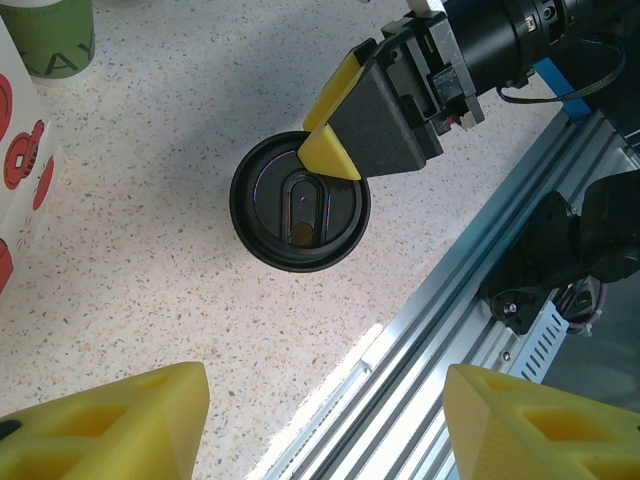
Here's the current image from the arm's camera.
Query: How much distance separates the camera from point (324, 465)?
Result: Point (324, 465) sits 31.3 cm from the camera.
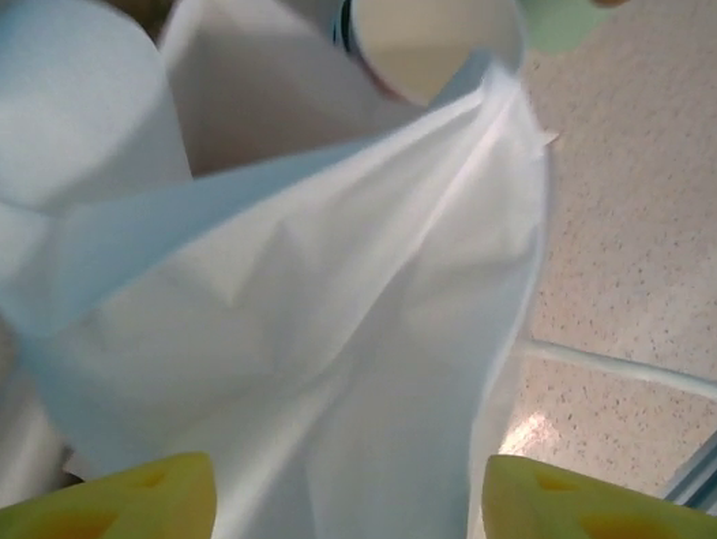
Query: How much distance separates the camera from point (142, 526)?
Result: Point (142, 526) sits 6.4 cm from the camera.
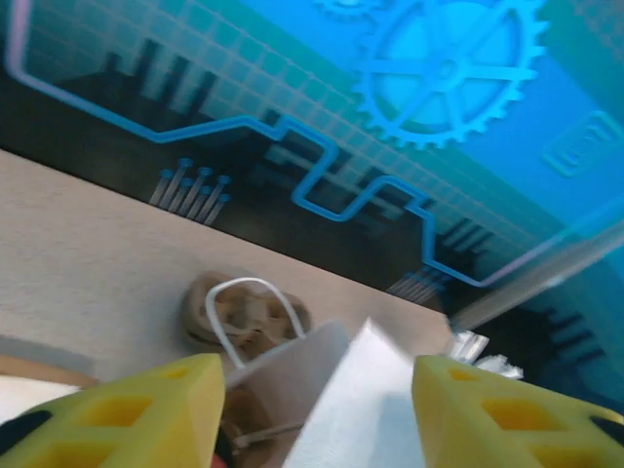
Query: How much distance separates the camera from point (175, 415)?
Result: Point (175, 415) sits 6.5 cm from the camera.
